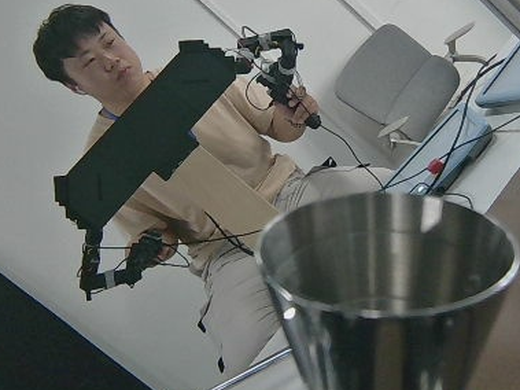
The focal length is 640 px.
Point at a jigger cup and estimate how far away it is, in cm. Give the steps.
Position in the image: (377, 356)
Edges: (281, 322), (493, 322)
Apparent size = 493 - 281 = 212 px
True size: about 6.6 cm
Depth = focal length * true size / apparent size = 640 * 6.6 / 212 = 19.9 cm
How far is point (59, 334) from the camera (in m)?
2.294
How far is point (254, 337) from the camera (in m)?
1.453
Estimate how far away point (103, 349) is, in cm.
238.6
